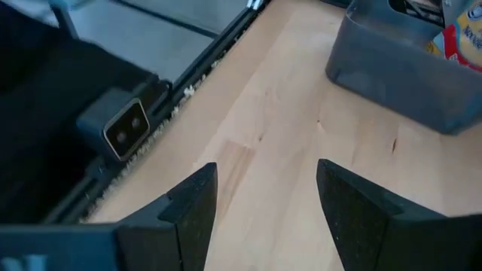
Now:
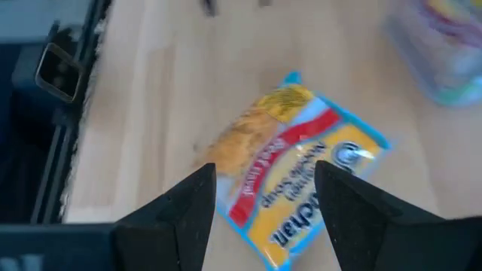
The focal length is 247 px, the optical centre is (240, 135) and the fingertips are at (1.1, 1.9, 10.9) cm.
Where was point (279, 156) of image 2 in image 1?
out of view
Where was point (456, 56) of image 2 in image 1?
out of view
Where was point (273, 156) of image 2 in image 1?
out of view
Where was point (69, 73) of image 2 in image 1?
[137, 130]
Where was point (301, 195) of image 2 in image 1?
out of view
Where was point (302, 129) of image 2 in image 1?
out of view
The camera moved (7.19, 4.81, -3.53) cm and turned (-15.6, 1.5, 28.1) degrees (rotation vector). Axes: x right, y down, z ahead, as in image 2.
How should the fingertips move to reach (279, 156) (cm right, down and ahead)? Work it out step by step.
In image 1: out of view, so can't triangulate
Depth ≈ 19.0 cm
Right of the camera = (x − centre x) × depth / focal length = (279 − 240) × 19.0 / 247 = 3.0 cm
Down from the camera = (y − centre y) × depth / focal length = (156 − 135) × 19.0 / 247 = 1.6 cm
From the fingertips = (right, down, depth) − fingertips = (3.0, 1.6, 19.0) − (1.1, 1.9, 10.9) = (1.9, -0.3, 8.1) cm
Is that point where the fingertips would close? no
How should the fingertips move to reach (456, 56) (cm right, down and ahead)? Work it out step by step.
In image 1: out of view, so can't triangulate
Depth ≈ 19.1 cm
Right of the camera ≈ 16.9 cm
Down from the camera ≈ -6.2 cm
From the fingertips = (right, down, depth) − fingertips = (16.9, -6.2, 19.1) − (1.1, 1.9, 10.9) = (15.8, -8.1, 8.2) cm
Is that point where the fingertips would close? no
